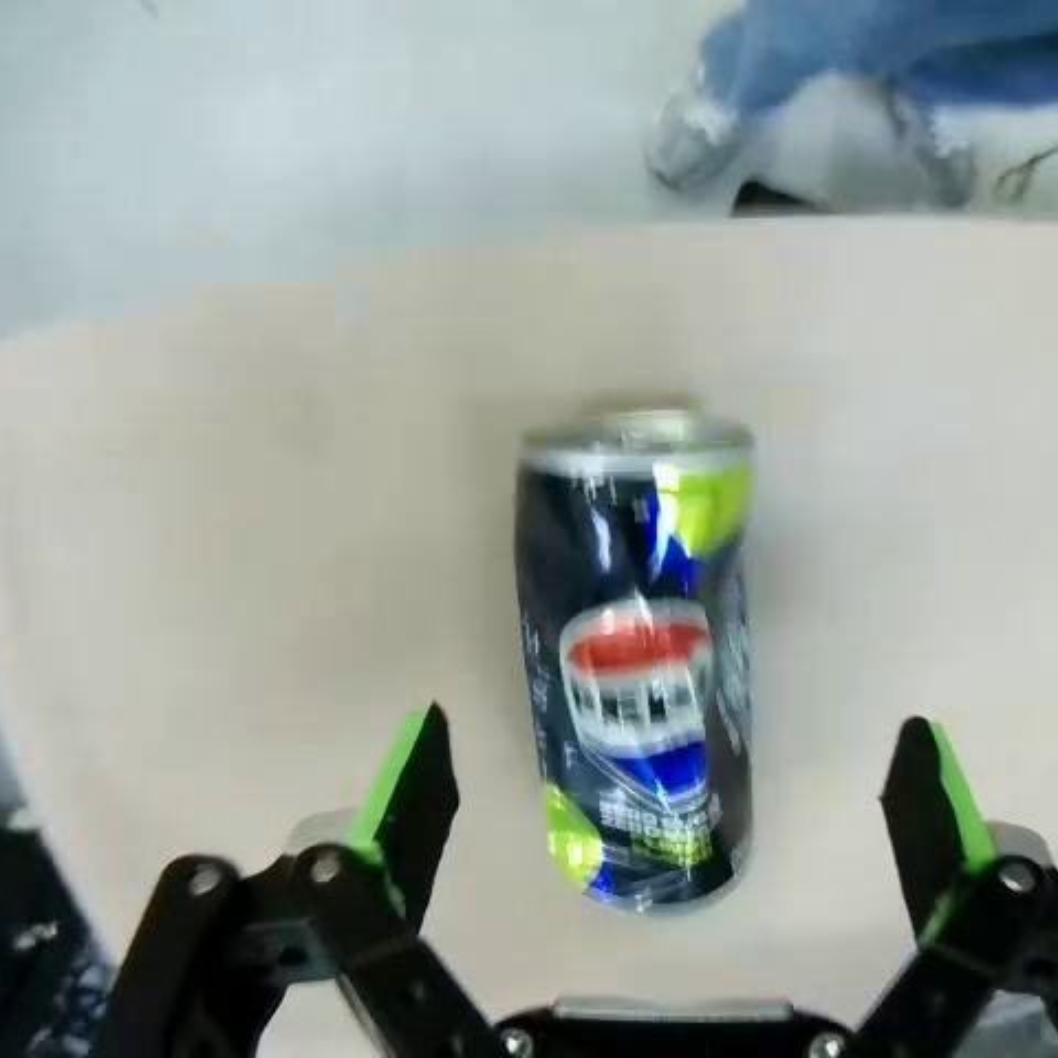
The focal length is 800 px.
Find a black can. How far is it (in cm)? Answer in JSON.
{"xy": [633, 497], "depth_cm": 14.7}
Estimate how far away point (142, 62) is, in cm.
65.9
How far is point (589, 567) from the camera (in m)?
0.153
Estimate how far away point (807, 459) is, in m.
0.196
